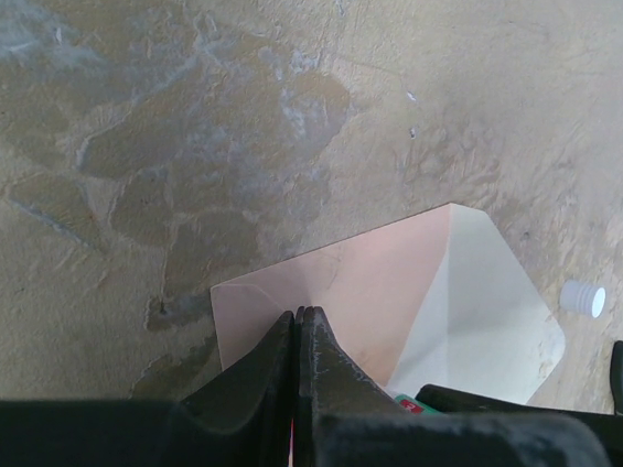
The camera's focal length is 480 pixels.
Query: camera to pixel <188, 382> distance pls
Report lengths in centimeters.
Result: 13.3 centimeters.
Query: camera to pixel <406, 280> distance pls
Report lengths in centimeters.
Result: 18.9 centimeters.
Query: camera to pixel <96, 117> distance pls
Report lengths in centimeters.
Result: 10.6 centimeters.
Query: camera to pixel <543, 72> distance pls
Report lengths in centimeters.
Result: 23.2 centimeters.
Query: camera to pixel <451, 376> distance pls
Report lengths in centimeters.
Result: 22.5 centimeters.
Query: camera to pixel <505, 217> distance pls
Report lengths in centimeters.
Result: 23.2 centimeters.
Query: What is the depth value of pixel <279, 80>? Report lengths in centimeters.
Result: 13.5 centimeters.
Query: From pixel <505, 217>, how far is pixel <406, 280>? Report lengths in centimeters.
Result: 7.8 centimeters.
